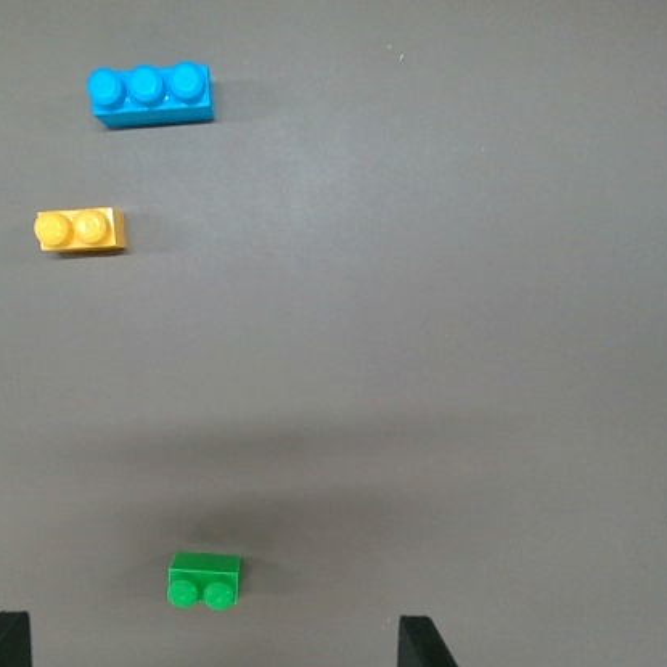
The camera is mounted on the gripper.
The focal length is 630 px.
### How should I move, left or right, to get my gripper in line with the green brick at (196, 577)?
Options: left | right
left

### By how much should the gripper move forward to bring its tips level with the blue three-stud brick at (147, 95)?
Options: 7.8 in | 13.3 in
13.3 in

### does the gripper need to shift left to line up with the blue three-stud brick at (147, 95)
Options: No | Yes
Yes

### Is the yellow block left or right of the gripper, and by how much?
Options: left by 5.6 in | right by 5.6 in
left by 5.6 in

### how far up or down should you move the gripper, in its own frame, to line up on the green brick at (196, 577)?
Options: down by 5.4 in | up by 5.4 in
down by 5.4 in

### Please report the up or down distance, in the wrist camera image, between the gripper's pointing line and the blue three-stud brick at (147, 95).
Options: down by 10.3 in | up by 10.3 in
up by 10.3 in

